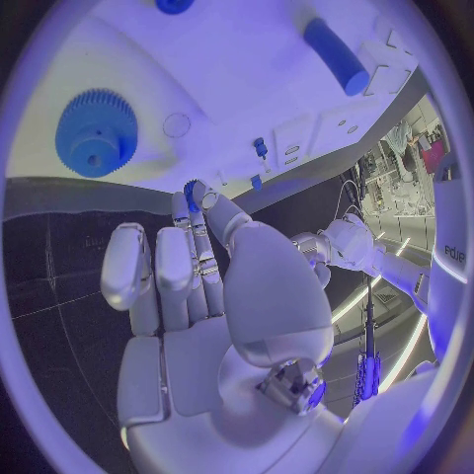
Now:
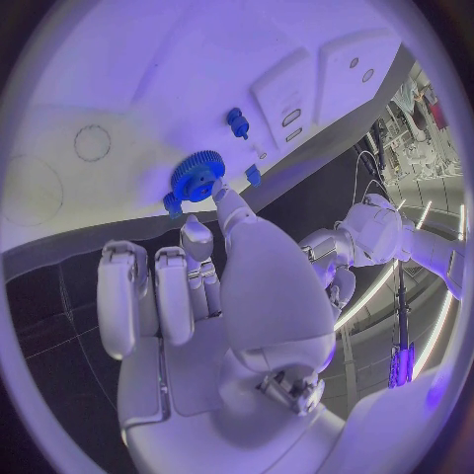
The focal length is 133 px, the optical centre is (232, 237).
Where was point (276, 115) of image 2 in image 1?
[283, 147]
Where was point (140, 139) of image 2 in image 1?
[203, 138]
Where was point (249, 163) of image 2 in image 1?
[254, 173]
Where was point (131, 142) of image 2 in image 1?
[197, 137]
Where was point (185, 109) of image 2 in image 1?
[235, 130]
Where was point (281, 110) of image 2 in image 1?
[287, 145]
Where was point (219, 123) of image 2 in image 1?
[247, 145]
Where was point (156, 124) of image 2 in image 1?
[216, 133]
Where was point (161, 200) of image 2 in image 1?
[189, 184]
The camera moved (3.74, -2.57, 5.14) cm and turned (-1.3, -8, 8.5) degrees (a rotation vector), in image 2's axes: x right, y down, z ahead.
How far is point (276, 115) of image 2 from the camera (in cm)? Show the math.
Same point in image 1: (283, 147)
Lens distortion: too large to triangulate
Estimated depth ≈ 10.0 cm
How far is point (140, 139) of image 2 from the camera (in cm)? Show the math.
Same point in image 1: (203, 138)
Lens distortion: too large to triangulate
Estimated depth ≈ 6.7 cm
